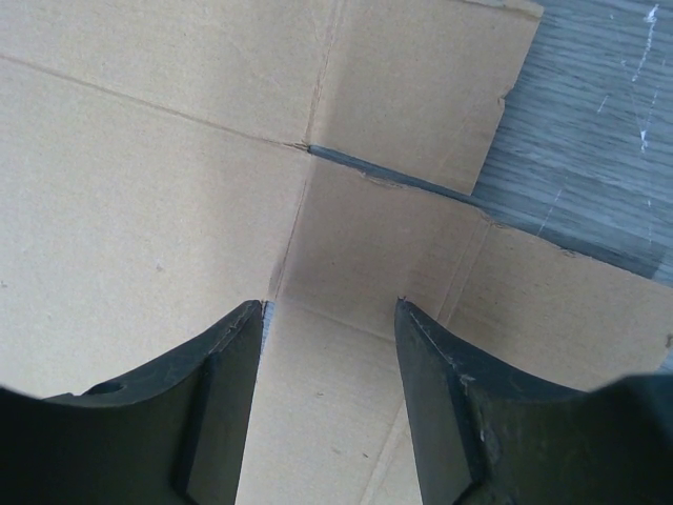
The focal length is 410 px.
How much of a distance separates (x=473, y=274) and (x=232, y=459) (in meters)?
0.094

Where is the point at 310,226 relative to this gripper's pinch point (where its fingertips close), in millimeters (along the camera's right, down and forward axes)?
(-5, -29, 4)

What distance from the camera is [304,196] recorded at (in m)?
0.151

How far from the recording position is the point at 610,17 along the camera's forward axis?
0.369ft

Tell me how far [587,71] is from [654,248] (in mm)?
57

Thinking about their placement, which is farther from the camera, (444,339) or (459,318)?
(459,318)

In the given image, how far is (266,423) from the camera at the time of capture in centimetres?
18.3

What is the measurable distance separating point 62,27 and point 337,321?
15.8 centimetres

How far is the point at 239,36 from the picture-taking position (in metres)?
0.143

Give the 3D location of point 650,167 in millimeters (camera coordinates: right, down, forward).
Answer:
(93, -26, 119)

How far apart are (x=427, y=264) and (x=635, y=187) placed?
66 millimetres

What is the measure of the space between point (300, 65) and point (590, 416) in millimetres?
133

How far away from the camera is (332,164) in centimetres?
14.5

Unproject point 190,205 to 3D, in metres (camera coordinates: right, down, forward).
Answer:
(-0.056, -0.021, 0.166)

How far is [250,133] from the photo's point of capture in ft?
0.494

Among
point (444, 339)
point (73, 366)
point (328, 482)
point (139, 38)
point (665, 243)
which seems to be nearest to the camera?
point (444, 339)

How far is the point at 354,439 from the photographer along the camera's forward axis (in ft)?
0.564

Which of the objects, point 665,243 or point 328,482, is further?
point 328,482

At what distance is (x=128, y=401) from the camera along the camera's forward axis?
0.195ft

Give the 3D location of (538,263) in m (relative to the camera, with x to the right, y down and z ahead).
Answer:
(0.068, 0.002, 0.134)

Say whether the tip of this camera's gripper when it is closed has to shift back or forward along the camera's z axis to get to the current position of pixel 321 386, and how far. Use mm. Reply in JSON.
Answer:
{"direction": "forward", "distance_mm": 20}

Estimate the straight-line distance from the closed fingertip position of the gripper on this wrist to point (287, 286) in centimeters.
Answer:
2.1

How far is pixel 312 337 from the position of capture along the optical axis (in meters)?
0.165

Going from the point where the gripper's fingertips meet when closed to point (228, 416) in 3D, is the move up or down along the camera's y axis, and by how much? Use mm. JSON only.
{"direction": "down", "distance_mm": 21}

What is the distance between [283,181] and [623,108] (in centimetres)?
10.8

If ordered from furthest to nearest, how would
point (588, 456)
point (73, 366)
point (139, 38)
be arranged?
point (73, 366) > point (139, 38) > point (588, 456)
